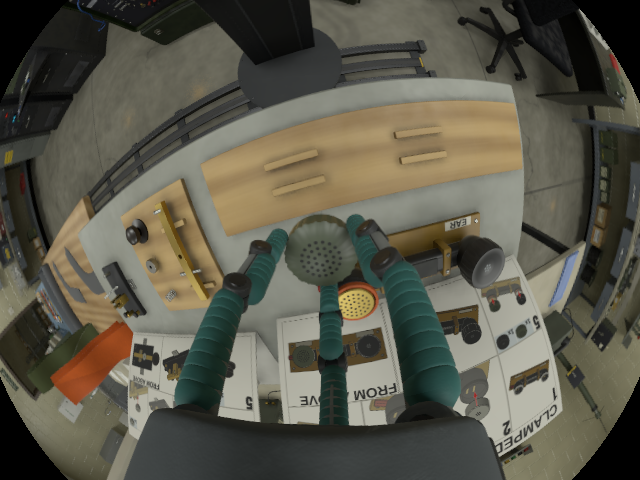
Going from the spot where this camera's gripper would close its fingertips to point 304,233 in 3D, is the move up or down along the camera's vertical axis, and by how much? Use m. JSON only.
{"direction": "up", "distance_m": 0.018}

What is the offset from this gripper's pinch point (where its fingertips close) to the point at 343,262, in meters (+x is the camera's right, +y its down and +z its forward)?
(0.018, 0.004, -0.004)

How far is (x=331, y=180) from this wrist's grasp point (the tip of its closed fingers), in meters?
0.096

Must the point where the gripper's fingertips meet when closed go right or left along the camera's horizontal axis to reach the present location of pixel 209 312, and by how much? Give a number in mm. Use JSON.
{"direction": "left", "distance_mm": 46}

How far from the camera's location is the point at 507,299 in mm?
221

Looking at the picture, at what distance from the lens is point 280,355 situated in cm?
27.2

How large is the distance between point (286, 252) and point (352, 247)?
0.052 m

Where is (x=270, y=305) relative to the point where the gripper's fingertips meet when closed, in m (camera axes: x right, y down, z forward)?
(-0.077, 0.087, 0.138)

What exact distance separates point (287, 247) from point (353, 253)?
0.170 feet

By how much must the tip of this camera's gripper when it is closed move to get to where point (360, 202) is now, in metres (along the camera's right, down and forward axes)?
(0.047, -0.057, 0.073)

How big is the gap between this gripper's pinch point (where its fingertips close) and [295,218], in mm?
97

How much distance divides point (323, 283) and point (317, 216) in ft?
0.185

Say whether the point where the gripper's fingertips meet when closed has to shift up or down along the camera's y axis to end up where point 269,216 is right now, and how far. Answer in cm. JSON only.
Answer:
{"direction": "up", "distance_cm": 4.1}

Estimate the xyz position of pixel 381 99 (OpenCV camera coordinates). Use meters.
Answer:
(0.069, -0.157, 0.191)

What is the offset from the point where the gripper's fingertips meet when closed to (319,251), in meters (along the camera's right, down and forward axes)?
(-0.001, -0.005, -0.007)

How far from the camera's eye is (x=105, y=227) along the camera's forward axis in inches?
10.28

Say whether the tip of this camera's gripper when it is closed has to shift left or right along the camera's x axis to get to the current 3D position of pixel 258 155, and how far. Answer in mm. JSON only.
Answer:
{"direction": "left", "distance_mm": 69}

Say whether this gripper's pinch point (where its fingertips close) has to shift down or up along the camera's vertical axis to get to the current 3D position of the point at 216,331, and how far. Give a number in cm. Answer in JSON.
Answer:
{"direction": "down", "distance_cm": 2.1}

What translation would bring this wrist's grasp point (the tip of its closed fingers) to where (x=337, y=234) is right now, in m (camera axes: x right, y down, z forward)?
(0.012, -0.017, -0.011)

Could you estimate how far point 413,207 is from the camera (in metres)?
0.239
